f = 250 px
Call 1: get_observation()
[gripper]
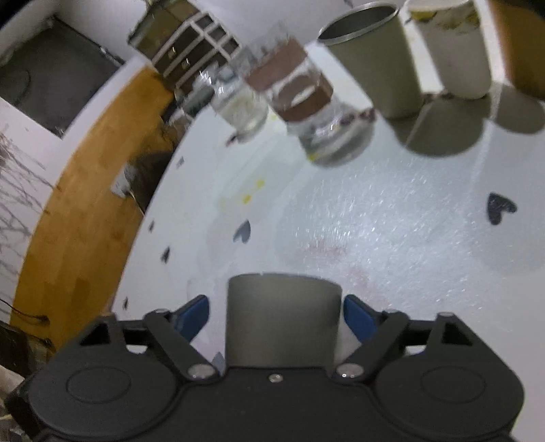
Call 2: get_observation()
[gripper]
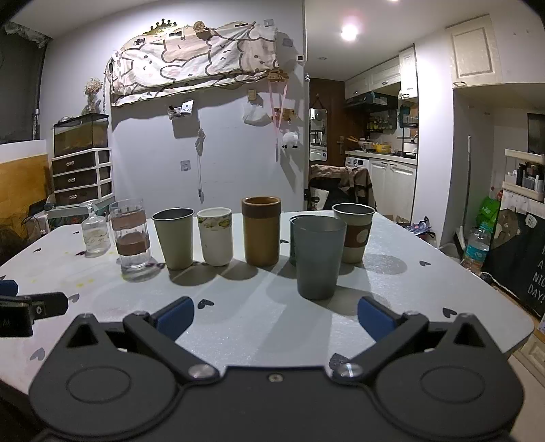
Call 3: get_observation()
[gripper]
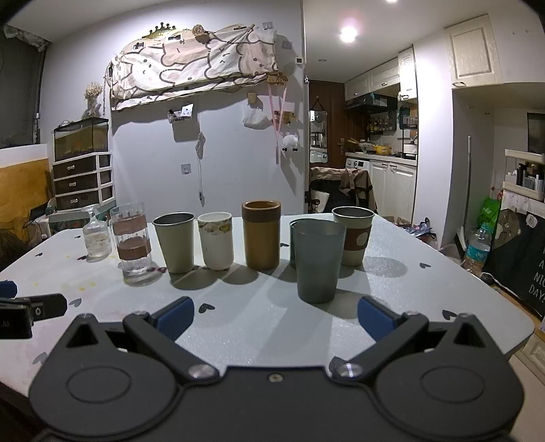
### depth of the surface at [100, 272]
About 44.1 cm from the camera.

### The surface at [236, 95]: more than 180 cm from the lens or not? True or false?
false

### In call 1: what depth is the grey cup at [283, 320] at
Roughly 10.7 cm.

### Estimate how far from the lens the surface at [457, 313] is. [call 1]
It's 12.0 cm away.

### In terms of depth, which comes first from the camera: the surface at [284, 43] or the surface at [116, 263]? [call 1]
the surface at [284, 43]

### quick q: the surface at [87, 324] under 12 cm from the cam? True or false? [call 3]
true

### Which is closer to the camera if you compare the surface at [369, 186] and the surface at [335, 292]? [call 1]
The nearer one is the surface at [335, 292].

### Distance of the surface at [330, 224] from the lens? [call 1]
Around 21.3 cm.

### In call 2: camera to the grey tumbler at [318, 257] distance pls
The grey tumbler at [318, 257] sits about 33.9 cm away.

